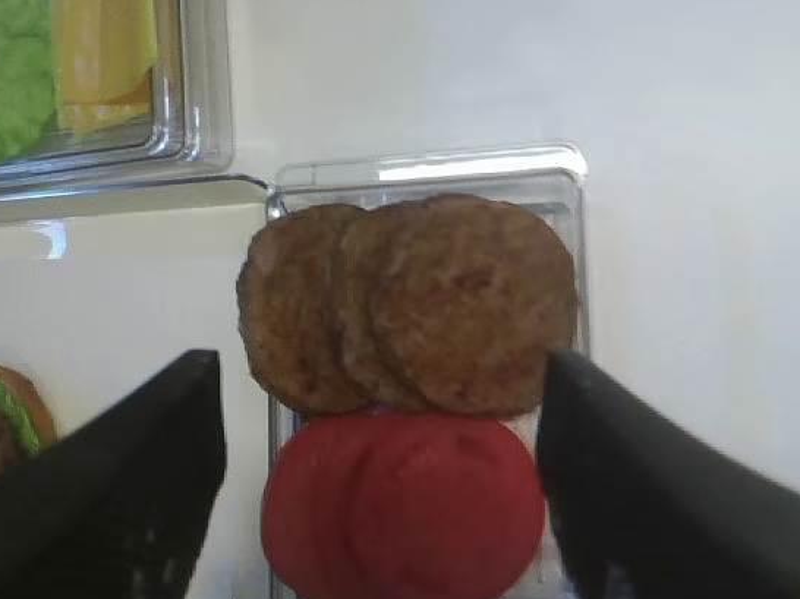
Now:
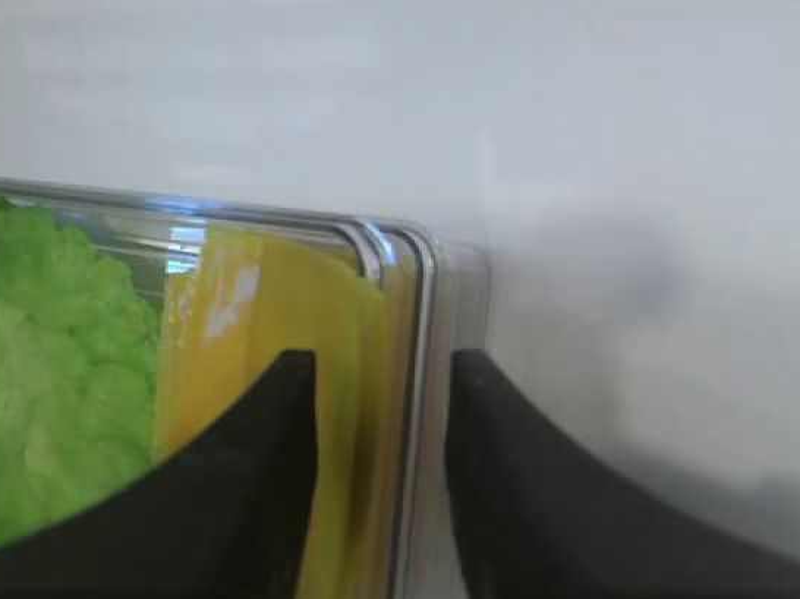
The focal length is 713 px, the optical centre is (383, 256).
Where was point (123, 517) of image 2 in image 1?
on the gripper
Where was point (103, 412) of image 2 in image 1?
[19, 63]
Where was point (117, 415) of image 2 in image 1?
[28, 62]
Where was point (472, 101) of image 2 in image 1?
out of view
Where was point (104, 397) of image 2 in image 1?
[19, 55]
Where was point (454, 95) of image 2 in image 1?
out of view
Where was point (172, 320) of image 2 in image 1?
out of view
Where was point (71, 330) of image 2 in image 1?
out of view
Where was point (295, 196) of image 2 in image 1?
out of view
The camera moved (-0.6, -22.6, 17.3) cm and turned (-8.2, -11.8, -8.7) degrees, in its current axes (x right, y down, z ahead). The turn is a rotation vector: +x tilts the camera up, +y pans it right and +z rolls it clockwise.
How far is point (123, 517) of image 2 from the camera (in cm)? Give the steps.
Same point in image 1: it moves with the camera, so can't triangulate
Estimated depth ≈ 6.7 cm
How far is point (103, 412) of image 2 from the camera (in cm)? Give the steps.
Same point in image 1: (19, 63)
Lens distortion: small
With the camera's turn undone = (19, 63) rotated by (8.2, 11.8, 8.7) degrees = (213, -74)
Shift in y = -74 - 412 = -486 px
Pixels from centre = -74 - 256 = -330 px
Depth = (focal length · move down - pixels from centre · move ahead) / shift = (713 · (-22.6) - (-330) · 17.3) / (-486) = (-16113.8 - (-5709)) / (-486) = -10404.8 / (-486) = 21.4 cm
